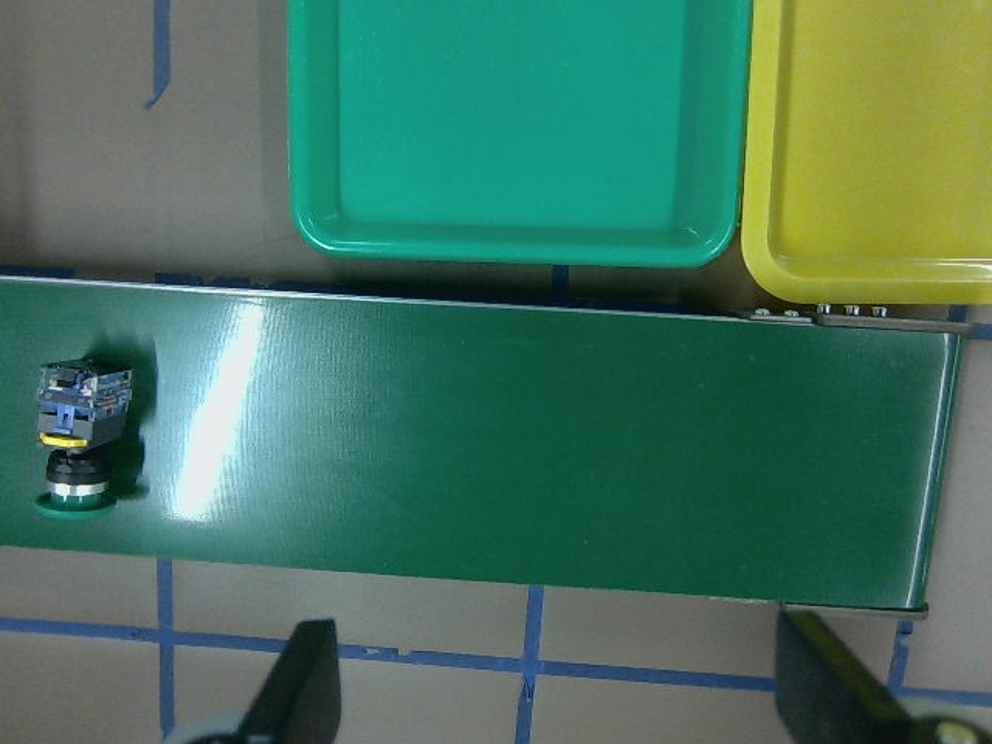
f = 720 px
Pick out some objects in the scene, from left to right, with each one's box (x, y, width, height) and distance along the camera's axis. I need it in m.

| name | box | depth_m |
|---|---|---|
| small robot figurine | [36, 360, 96, 158] | 0.366 |
| green plastic tray | [288, 0, 464, 267] | 0.418 |
| yellow plastic tray | [742, 0, 250, 304] | 0.411 |

